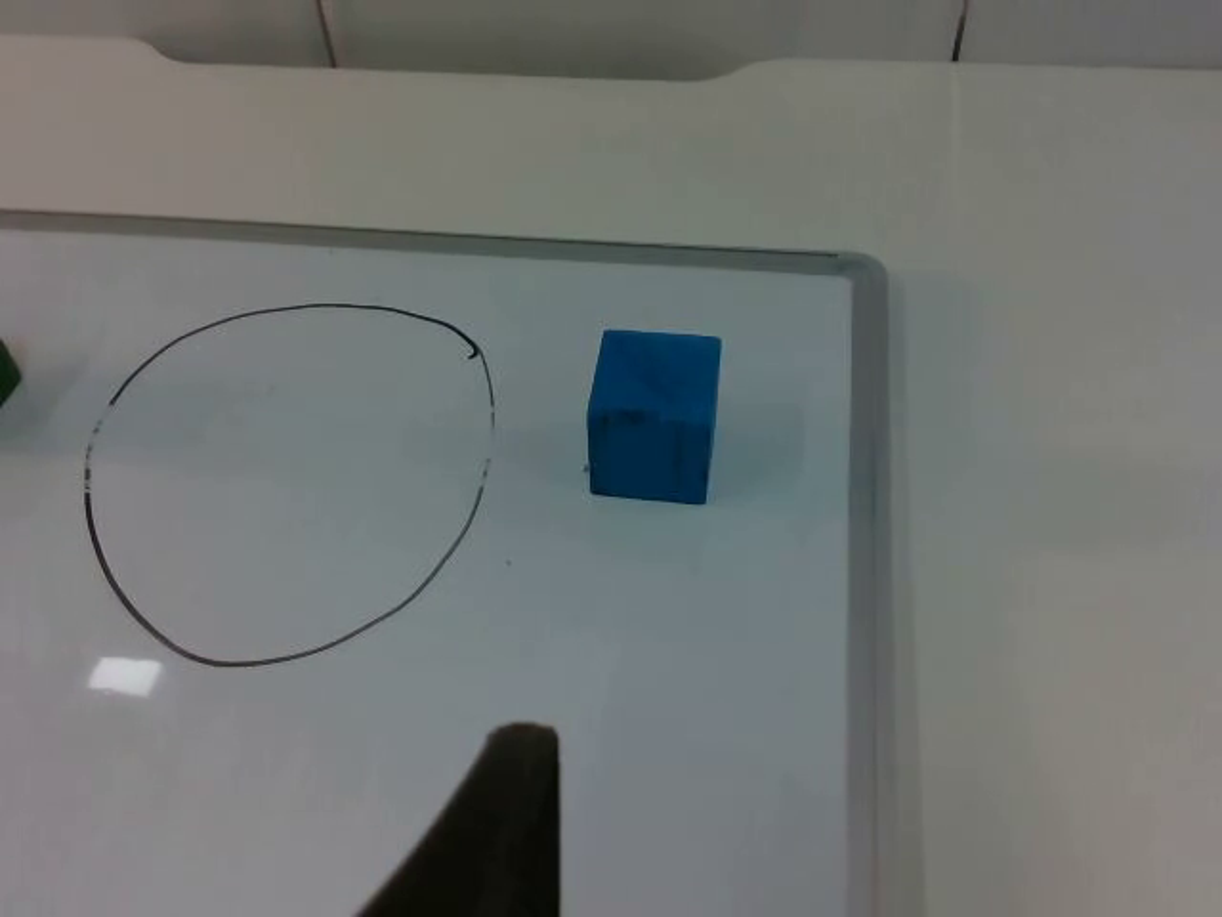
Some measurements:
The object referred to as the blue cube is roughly 6.8 centimeters long.
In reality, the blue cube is 4.8 centimeters wide.
